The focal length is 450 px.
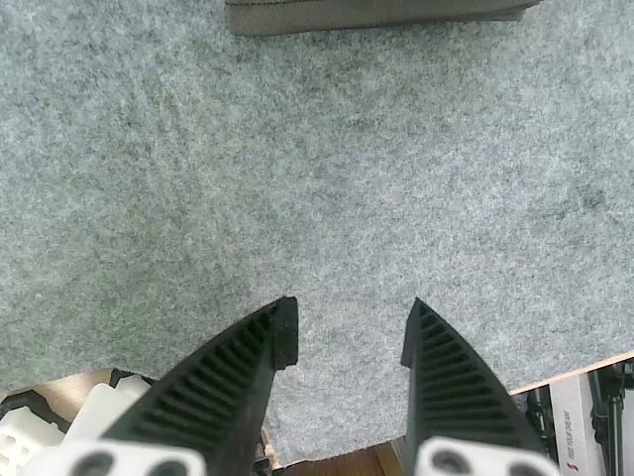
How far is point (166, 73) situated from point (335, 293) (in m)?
0.129

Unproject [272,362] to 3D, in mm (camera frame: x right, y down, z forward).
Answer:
(-14, 33, 118)

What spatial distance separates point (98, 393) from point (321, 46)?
0.187m

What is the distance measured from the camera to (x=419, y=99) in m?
0.215

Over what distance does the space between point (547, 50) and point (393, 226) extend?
0.370ft

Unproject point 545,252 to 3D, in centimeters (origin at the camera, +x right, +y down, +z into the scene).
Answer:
(12.0, 0.7, 24.6)

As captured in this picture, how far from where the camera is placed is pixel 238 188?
0.689 ft

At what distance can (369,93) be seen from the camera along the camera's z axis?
210mm

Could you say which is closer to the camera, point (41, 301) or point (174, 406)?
point (174, 406)

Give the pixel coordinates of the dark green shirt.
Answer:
[376, 13]

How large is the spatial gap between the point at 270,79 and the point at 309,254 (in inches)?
3.31

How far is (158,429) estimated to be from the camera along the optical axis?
0.264 feet

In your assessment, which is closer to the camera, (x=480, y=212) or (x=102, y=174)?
(x=102, y=174)

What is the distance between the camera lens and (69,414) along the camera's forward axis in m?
0.226

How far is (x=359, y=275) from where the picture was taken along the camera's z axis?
0.231 m

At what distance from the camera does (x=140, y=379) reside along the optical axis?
0.718 feet

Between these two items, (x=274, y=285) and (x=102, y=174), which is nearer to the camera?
(x=102, y=174)

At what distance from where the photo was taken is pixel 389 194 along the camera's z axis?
224mm
